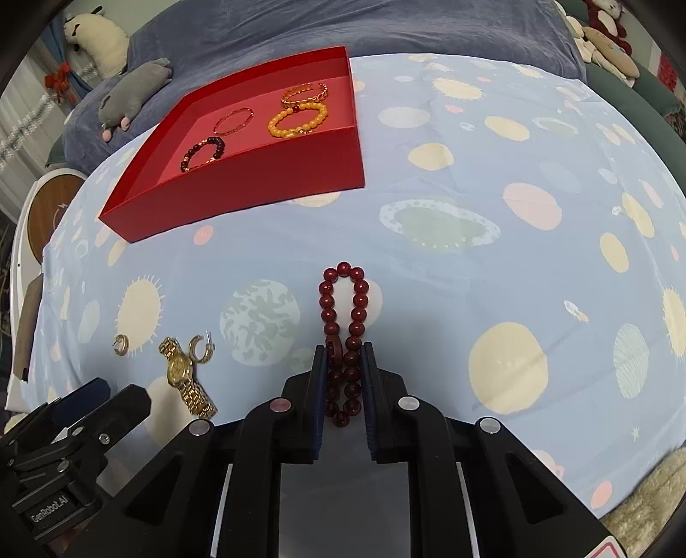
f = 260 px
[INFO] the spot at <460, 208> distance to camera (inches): 5.9
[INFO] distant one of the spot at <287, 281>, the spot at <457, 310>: spot at <287, 281>
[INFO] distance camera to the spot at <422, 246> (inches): 5.6
